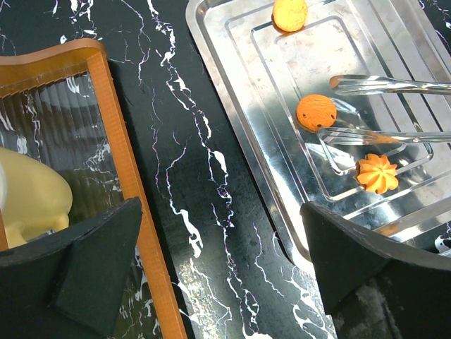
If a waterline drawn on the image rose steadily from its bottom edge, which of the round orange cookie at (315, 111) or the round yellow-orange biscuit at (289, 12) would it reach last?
the round yellow-orange biscuit

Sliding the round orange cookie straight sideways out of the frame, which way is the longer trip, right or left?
left

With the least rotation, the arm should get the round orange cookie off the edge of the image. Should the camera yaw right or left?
left

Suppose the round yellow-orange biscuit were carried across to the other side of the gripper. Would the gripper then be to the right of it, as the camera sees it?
yes

